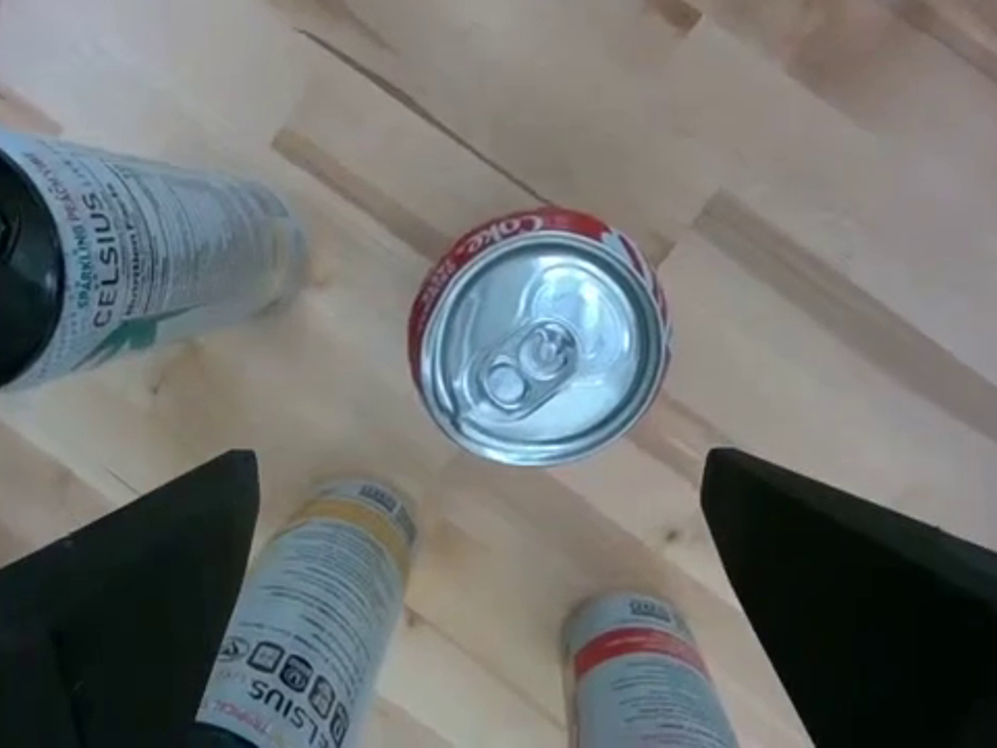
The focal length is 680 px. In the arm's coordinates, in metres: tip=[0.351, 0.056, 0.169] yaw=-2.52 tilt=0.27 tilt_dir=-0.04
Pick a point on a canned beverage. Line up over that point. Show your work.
Canned beverage: pixel (541, 331)
Spot straight below the gripper: (522, 411)
Error right in the image ≈ 0.003 m
Error up in the image ≈ 0.018 m
Image right, in the arm's axes = (cos(yaw), sin(yaw)) = (cos(-2.52), sin(-2.52)) = (-0.813, -0.582)
Image up, in the arm's axes = (-sin(yaw), cos(yaw)) = (0.582, -0.813)
Move = error right × image right + error up × image up = 0.003 × (-0.813, -0.582) + 0.018 × (0.582, -0.813) = (0.008, -0.016) m
Goal = tip + move = (0.351, 0.056) + (0.008, -0.016) = (0.359, 0.040) m
Length of the move = √(0.008² + (-0.016)²) = 0.018 m
Lined up before the move (within 0.02 m)? 0.018 < 0.02, so yes
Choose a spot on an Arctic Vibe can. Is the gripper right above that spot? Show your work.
Arctic Vibe can: pixel (640, 697)
Spot straight below the gripper: (522, 411)
Error right in the image ≈ 0.037 m
Error up in the image ≈ -0.111 m
Image right, in the arm's axes = (cos(yaw), sin(yaw)) = (cos(-2.52), sin(-2.52)) = (-0.813, -0.582)
Image up, in the arm's axes = (-sin(yaw), cos(yaw)) = (0.582, -0.813)
Move = error right × image right + error up × image up = 0.037 × (-0.813, -0.582) + (-0.111) × (0.582, -0.813) = (-0.095, 0.069) m
Goal = tip + move = (0.351, 0.056) + (-0.095, 0.069) = (0.256, 0.125) m
Length of the move = √((-0.095)² + 0.069²) = 0.117 m
Lined up (within 0.02 m)? 0.117 ≥ 0.02, so no
